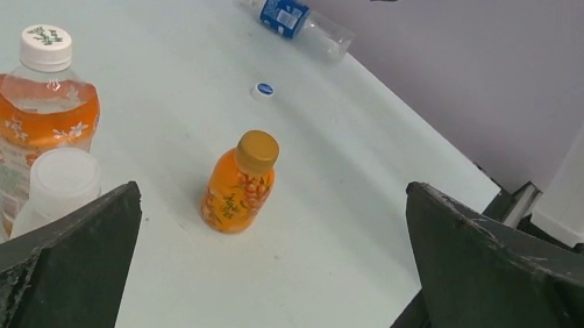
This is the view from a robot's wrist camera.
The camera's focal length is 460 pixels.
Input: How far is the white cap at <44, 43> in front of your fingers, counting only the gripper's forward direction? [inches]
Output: 5.6 inches
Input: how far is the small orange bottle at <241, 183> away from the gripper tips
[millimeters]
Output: 298 millimeters
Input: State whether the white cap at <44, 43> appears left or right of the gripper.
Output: left
